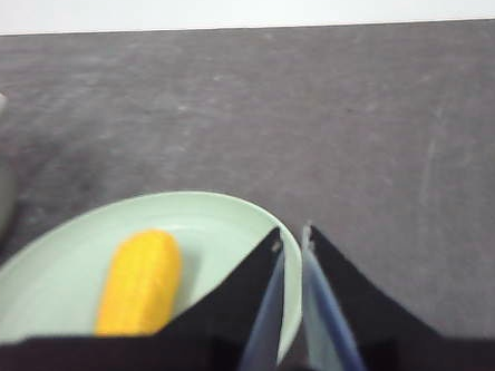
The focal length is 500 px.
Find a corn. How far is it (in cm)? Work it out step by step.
Pixel: (145, 271)
Edges: (107, 276), (174, 294)
Size in pixels = sqrt((174 - 107)^2 + (294 - 276)^2) = 69 px
True size: about 4.0 cm
Depth = focal length * true size / size in pixels = 500 * 4.0 / 69 = 29.0 cm
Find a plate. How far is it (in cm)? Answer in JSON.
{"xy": [44, 293], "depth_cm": 33.5}
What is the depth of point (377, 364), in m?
0.06
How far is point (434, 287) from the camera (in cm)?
32.2
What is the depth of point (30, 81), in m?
0.69
